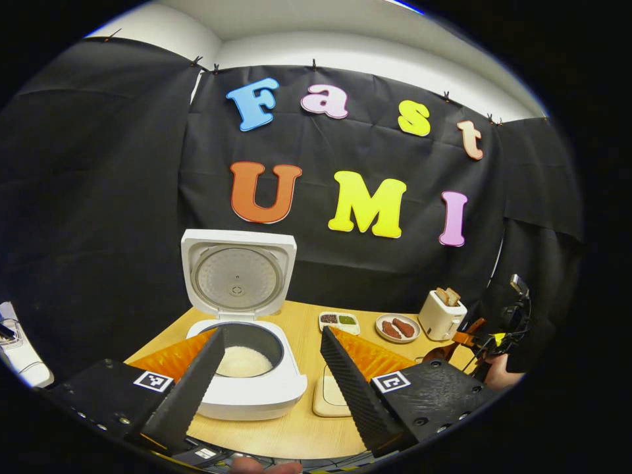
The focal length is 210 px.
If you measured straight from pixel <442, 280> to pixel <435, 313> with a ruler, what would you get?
about 13.0 inches

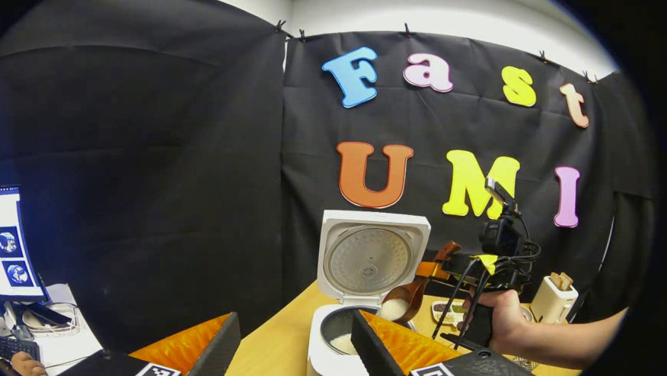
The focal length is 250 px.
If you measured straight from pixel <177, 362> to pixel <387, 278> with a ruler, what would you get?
about 19.8 inches

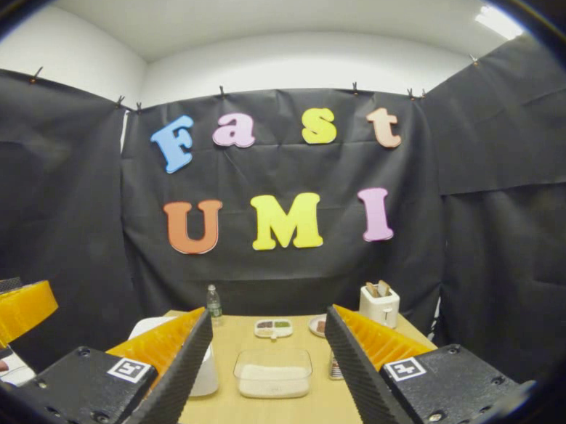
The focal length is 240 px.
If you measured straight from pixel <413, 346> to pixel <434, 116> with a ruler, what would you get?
about 65.9 inches

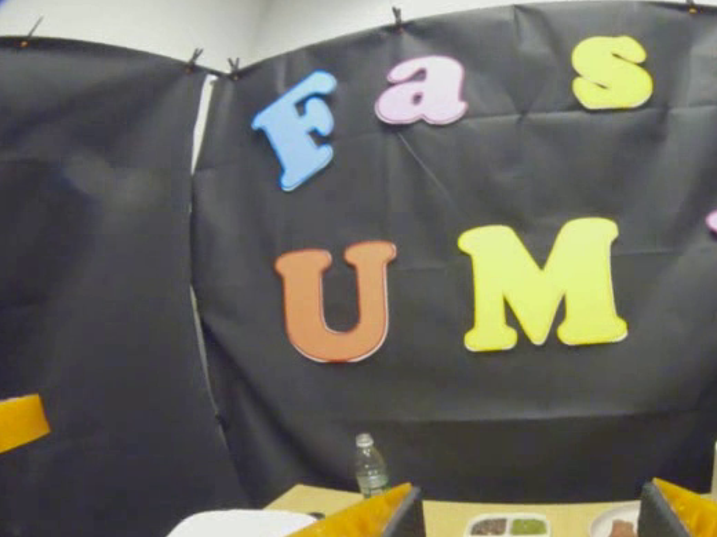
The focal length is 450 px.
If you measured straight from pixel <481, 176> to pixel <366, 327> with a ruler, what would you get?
about 18.5 inches

